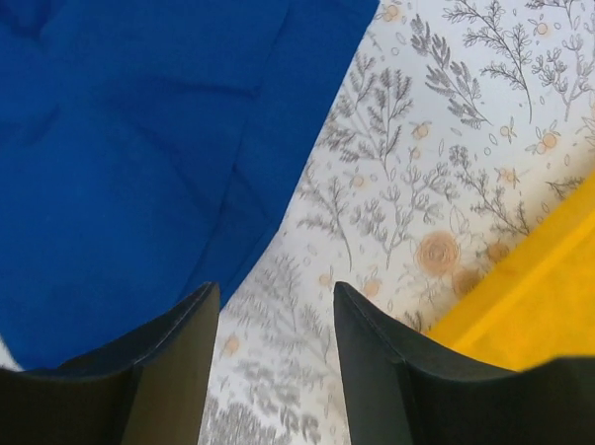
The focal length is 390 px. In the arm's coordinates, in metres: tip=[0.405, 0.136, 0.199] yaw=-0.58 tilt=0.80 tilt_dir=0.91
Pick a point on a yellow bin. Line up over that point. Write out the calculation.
Yellow bin: pixel (528, 316)
Spot straight below the gripper: (261, 247)
Gap right in the image ≈ 0.244 m
Gap up in the image ≈ -0.064 m
Image right, in the arm's axes = (cos(yaw), sin(yaw)) = (cos(-0.58), sin(-0.58)) = (0.836, -0.548)
Image up, in the arm's axes = (-sin(yaw), cos(yaw)) = (0.548, 0.836)
Move = gap right * image right + gap up * image up = 0.244 * (0.836, -0.548) + (-0.064) * (0.548, 0.836) = (0.169, -0.187) m
Target = tip + move = (0.405, 0.136) + (0.169, -0.187) = (0.574, -0.051) m
Distance to move = sqrt(0.169^2 + (-0.187)^2) = 0.252 m
Lined up to begin with (within 0.02 m)? 0.252 >= 0.02, so no
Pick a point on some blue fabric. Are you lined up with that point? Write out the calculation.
Blue fabric: pixel (138, 133)
Spot straight below the gripper: (261, 247)
Gap right in the image ≈ -0.093 m
Gap up in the image ≈ 0.089 m
Image right, in the arm's axes = (cos(yaw), sin(yaw)) = (cos(-0.58), sin(-0.58)) = (0.836, -0.548)
Image up, in the arm's axes = (-sin(yaw), cos(yaw)) = (0.548, 0.836)
Move = gap right * image right + gap up * image up = -0.093 * (0.836, -0.548) + 0.089 * (0.548, 0.836) = (-0.029, 0.125) m
Target = tip + move = (0.405, 0.136) + (-0.029, 0.125) = (0.376, 0.261) m
Distance to move = sqrt((-0.029)^2 + 0.125^2) = 0.128 m
Lined up (within 0.02 m)? 0.128 >= 0.02, so no
